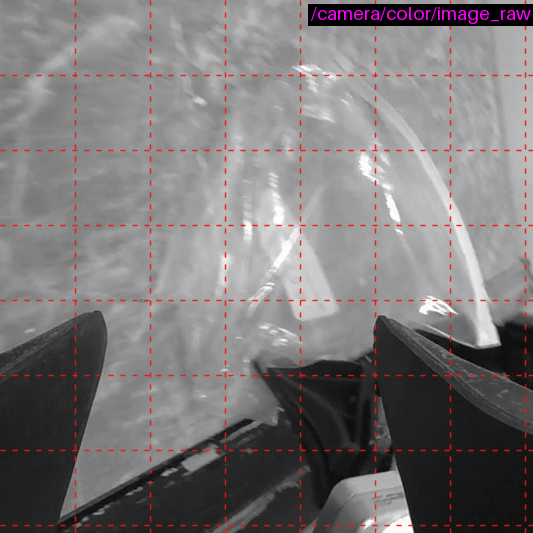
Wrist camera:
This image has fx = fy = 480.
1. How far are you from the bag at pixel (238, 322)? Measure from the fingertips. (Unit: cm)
24.0 centimetres
